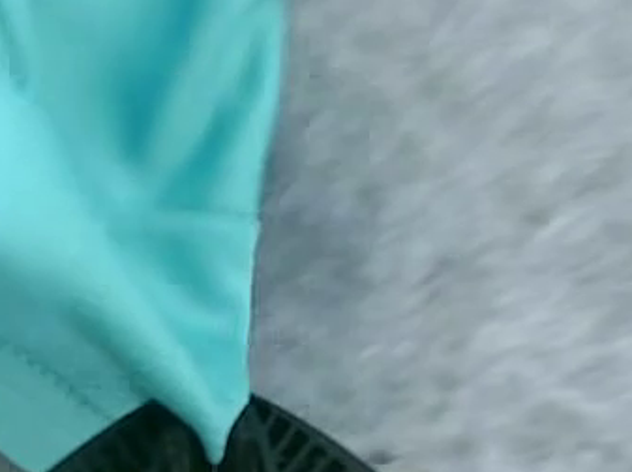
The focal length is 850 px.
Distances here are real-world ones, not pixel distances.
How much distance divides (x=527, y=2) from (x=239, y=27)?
0.053 metres

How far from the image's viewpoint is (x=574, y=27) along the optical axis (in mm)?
153

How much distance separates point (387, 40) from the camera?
0.500ft

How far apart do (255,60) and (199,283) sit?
0.125 feet

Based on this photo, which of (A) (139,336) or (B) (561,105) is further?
(B) (561,105)

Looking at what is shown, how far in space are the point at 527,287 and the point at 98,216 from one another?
0.237 feet

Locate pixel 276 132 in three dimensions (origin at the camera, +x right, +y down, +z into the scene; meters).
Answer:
(-0.007, -0.018, 0.149)

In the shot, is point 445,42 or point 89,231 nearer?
point 89,231

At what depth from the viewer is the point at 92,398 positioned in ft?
0.426

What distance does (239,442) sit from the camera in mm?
114

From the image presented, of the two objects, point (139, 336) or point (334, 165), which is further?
point (334, 165)

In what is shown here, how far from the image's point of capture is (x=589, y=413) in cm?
14.2

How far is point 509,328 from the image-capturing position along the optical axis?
0.144 m

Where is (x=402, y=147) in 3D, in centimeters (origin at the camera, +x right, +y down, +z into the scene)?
(1.5, -1.6, 15.0)

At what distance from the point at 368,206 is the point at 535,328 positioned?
35 mm

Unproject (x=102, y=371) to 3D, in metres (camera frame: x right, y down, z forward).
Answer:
(-0.032, 0.021, 0.128)

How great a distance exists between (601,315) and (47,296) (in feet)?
0.294

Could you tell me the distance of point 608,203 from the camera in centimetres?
14.7

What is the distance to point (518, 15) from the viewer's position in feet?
0.503

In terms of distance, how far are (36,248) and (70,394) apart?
24 mm

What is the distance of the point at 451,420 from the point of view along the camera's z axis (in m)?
0.142
